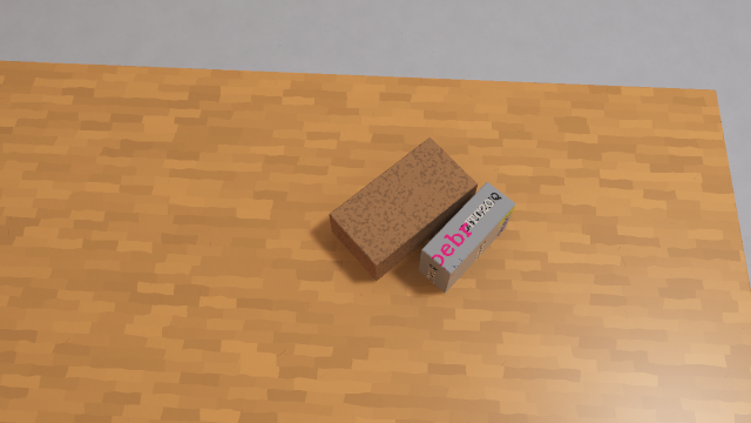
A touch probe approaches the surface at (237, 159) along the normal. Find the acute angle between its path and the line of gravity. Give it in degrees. 0
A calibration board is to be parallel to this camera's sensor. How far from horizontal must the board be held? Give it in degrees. 24
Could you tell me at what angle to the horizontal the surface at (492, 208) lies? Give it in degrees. 0
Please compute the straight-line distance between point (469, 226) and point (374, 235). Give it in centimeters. 7.8
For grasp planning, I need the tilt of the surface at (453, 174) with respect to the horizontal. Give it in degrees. 0
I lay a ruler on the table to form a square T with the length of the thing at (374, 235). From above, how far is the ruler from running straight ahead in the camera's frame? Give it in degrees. 40
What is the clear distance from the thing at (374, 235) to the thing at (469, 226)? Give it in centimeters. 0.7
